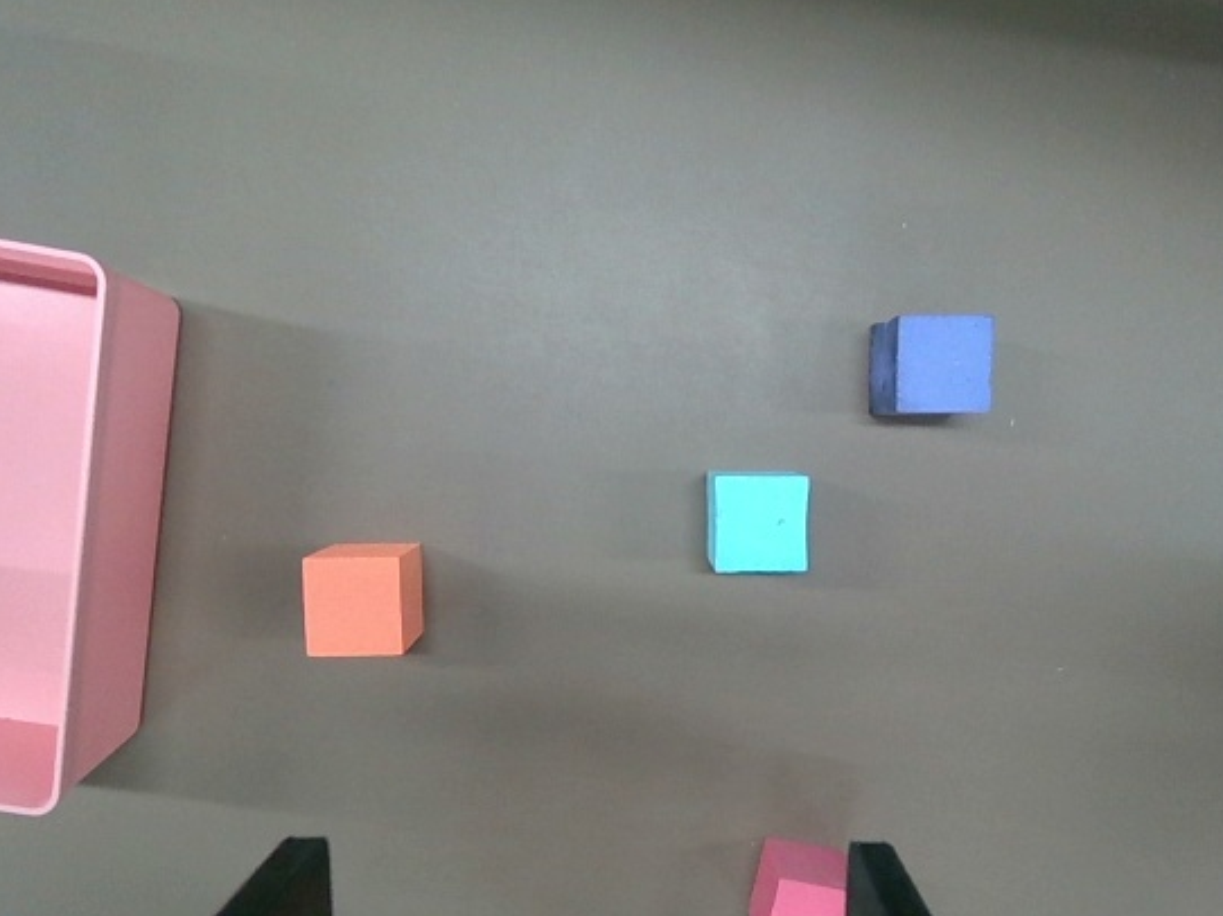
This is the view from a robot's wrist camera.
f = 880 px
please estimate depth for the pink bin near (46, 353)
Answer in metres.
0.566 m
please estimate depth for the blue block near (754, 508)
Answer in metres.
0.539 m
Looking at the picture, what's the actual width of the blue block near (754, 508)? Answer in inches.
2.4 in
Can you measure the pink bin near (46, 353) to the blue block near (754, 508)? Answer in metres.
0.471 m
